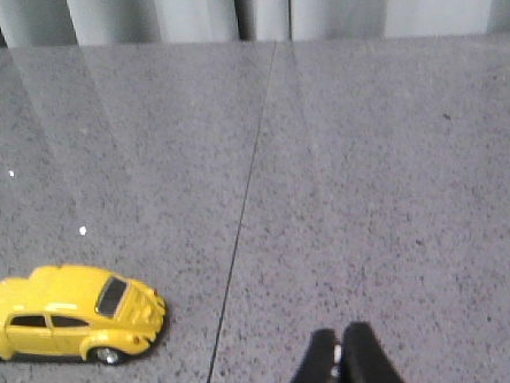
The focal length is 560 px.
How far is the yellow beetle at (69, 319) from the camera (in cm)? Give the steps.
Physical size ≈ 4.8 cm
Edge pixels: (69, 355), (70, 265)
Apparent size = √((70 − 69)² + (355 − 265)²) = 90 px
Depth = focal length × physical size ÷ apparent size = 560 × 4.8 ÷ 90 = 29.9 cm
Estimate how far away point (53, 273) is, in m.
0.310
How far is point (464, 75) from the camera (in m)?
0.571
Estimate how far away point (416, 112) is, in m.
0.515
